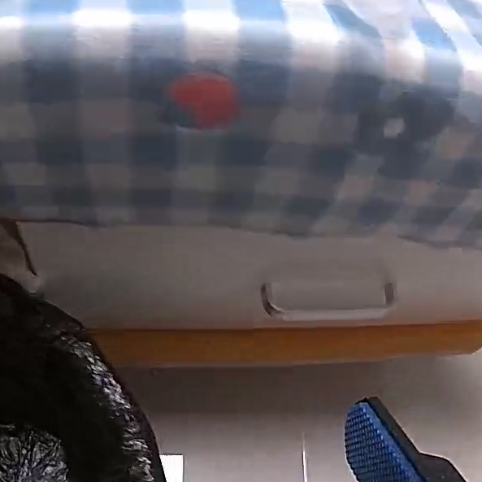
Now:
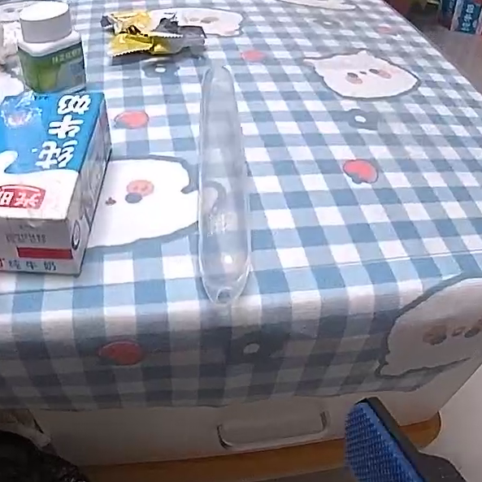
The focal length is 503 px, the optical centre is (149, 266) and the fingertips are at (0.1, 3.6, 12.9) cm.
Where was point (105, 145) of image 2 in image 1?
out of view
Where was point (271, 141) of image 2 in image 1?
out of view
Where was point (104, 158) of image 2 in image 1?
out of view
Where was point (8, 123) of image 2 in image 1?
out of view
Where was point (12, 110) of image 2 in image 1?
out of view
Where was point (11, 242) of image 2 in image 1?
out of view
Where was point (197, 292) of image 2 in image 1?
[331, 19]
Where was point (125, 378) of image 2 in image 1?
[192, 157]
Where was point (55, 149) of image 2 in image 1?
out of view
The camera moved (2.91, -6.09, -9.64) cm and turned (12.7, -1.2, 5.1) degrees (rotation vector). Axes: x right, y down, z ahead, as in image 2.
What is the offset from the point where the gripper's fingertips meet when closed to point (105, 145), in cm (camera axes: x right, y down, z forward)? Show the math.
Same point in image 1: out of view, so can't triangulate
Depth ≈ 29.4 cm
Right of the camera ≈ -2.7 cm
Down from the camera ≈ -7.2 cm
Offset = (right, down, depth) - fingertips = (-2.7, -7.2, 29.4) - (0.1, 3.6, 12.9) = (-2.8, -10.8, 16.5) cm
Between the fingers? no
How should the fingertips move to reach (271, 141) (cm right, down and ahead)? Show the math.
Same point in image 1: out of view, so can't triangulate
Depth ≈ 31.9 cm
Right of the camera ≈ 8.0 cm
Down from the camera ≈ -8.3 cm
Offset = (right, down, depth) - fingertips = (8.0, -8.3, 31.9) - (0.1, 3.6, 12.9) = (7.9, -11.9, 19.0) cm
Between the fingers? no
